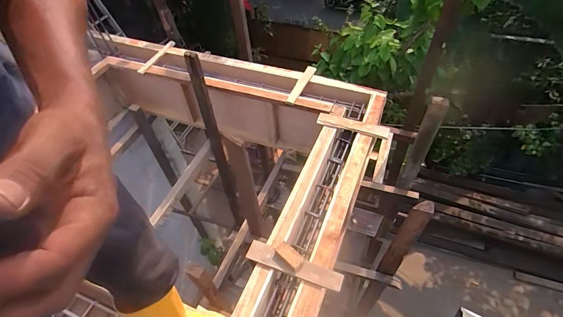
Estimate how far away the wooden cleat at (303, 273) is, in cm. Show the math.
Endpoints: (249, 248), (341, 285)
Physical size ~ 35.8 cm
Size in the image = sqrt((341 - 249)**2 + (285 - 248)**2) = 99 px
Focal length ~ 320 px
Distance from the camera = focal length * physical size / size in the image = 320 * 35.8 / 99 = 115.7 cm
